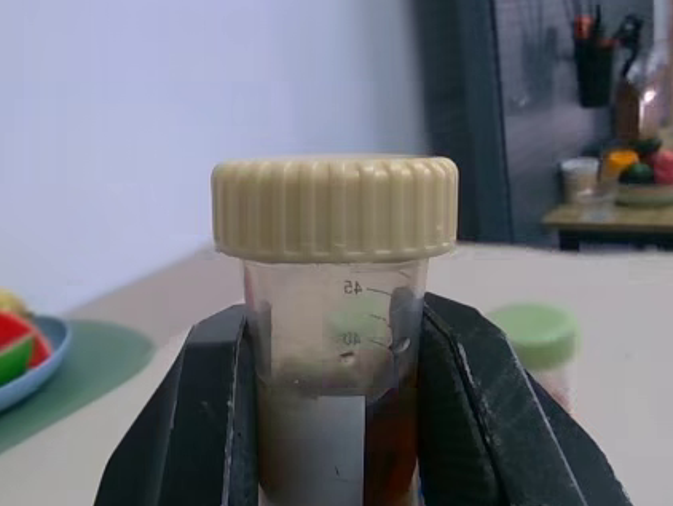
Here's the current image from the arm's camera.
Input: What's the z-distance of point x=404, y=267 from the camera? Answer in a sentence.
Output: The z-distance from the camera to point x=404, y=267 is 7.9 centimeters.
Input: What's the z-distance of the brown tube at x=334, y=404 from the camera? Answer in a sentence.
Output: The z-distance from the camera to the brown tube at x=334, y=404 is 8.2 centimeters.
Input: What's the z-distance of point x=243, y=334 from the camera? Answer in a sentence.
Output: The z-distance from the camera to point x=243, y=334 is 8.7 centimeters.
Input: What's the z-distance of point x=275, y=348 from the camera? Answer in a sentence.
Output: The z-distance from the camera to point x=275, y=348 is 8.3 centimeters.
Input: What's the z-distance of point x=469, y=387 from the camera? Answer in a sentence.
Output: The z-distance from the camera to point x=469, y=387 is 7.2 centimeters.
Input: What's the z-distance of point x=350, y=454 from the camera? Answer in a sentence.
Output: The z-distance from the camera to point x=350, y=454 is 8.2 centimeters.
